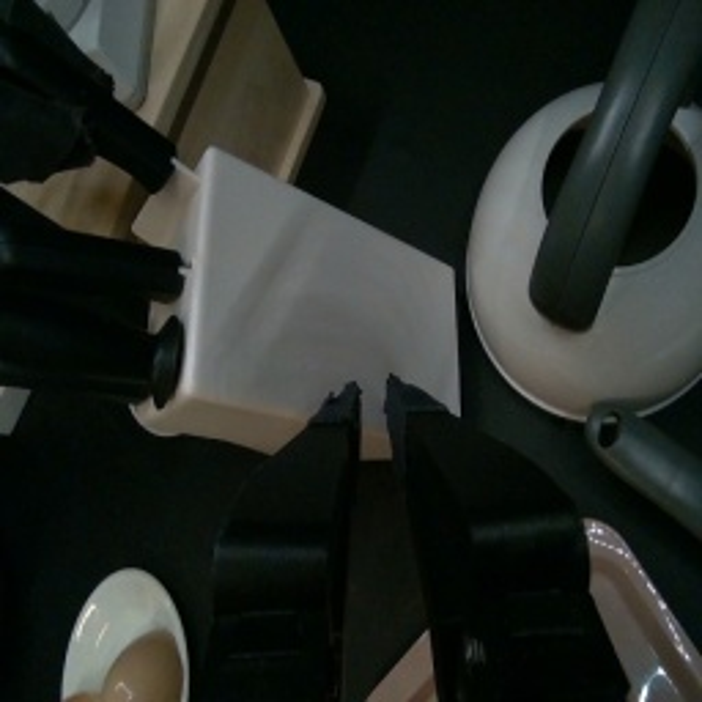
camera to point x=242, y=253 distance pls That's 157 millimetres.
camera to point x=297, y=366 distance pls That's 163 millimetres.
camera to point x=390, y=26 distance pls That's 312 millimetres.
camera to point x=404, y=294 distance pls That's 204 millimetres.
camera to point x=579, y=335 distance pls That's 177 millimetres.
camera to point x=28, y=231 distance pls That's 124 millimetres.
